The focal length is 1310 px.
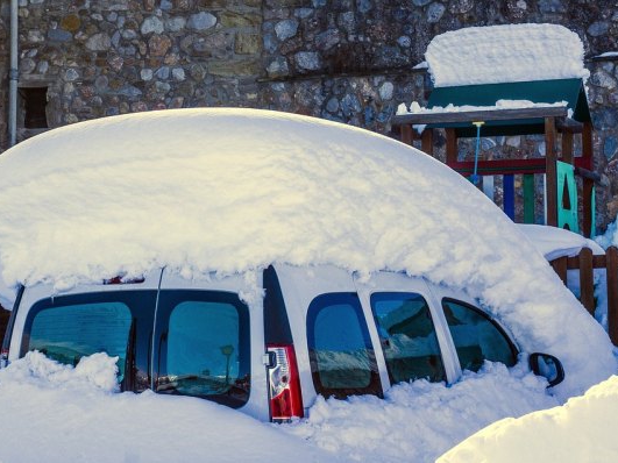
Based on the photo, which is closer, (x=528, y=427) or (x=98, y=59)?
(x=528, y=427)

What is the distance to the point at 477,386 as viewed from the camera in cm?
591

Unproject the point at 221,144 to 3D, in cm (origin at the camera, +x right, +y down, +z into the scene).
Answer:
(-37, -37, 550)

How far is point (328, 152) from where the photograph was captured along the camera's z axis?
224 inches

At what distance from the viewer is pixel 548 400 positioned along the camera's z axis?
6524mm

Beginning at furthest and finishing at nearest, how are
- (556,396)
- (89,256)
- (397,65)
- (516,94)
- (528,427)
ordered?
(397,65) > (516,94) > (556,396) > (89,256) > (528,427)

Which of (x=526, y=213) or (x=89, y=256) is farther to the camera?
(x=526, y=213)

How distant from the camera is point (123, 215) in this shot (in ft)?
18.3

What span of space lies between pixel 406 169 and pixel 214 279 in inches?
46.7

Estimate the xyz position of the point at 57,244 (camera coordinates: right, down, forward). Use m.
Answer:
(-1.09, 0.06, 5.64)

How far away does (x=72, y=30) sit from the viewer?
17.0m

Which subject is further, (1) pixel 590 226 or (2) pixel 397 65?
(2) pixel 397 65

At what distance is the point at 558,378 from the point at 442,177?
1.24 m

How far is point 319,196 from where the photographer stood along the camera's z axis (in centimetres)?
558

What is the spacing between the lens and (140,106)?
55.2ft

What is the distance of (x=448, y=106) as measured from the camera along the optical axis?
40.7 ft

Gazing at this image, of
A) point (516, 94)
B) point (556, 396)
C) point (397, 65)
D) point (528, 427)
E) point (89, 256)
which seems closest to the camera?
point (528, 427)

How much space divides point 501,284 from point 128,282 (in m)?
2.14

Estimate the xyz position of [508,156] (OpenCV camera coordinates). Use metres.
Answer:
(2.32, -0.88, 15.34)

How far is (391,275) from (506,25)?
9.23 m

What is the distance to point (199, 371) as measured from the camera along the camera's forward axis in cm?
514

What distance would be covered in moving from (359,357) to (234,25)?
11.8m

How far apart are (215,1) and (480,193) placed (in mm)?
10683
